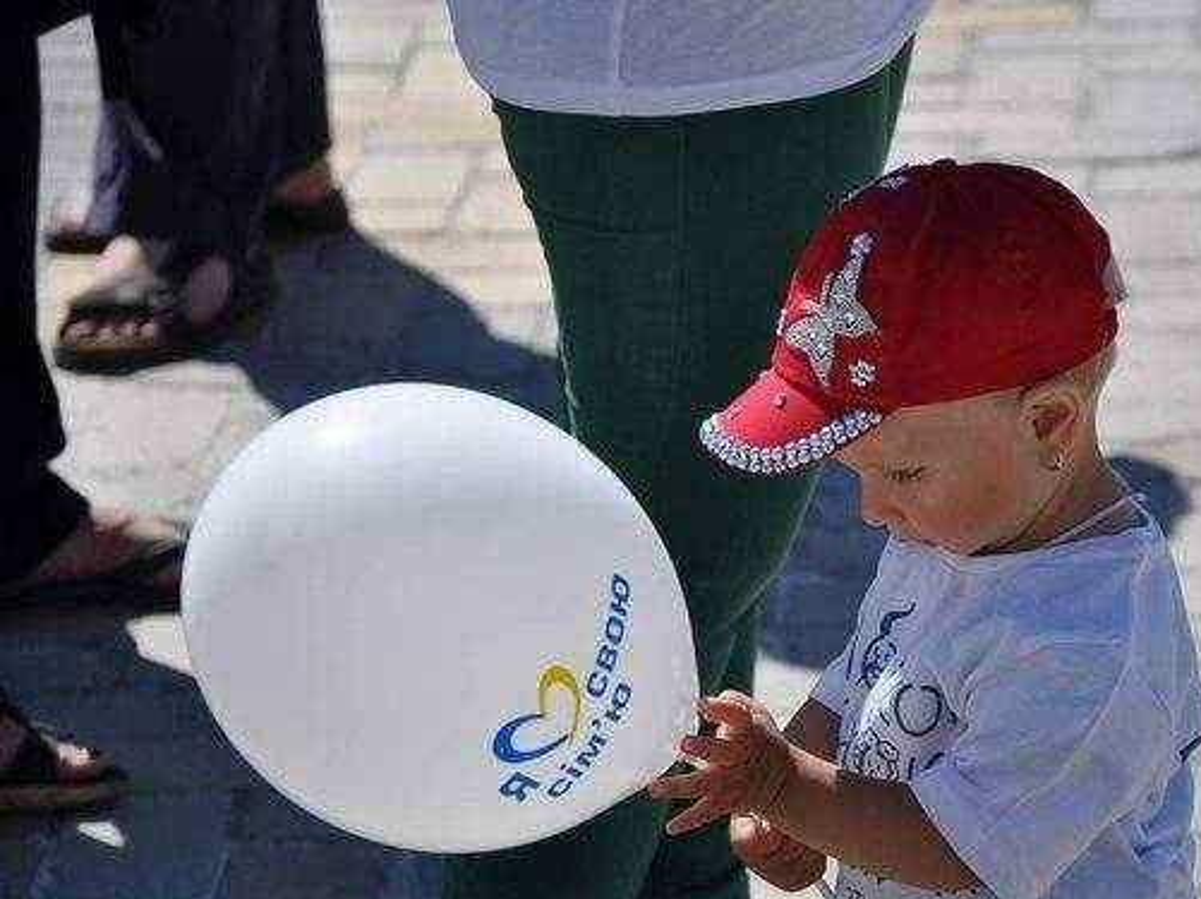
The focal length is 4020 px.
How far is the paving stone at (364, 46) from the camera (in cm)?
896.4
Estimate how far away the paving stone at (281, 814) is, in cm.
542.7
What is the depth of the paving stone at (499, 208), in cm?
795.4
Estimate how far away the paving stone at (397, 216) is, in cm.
796.1
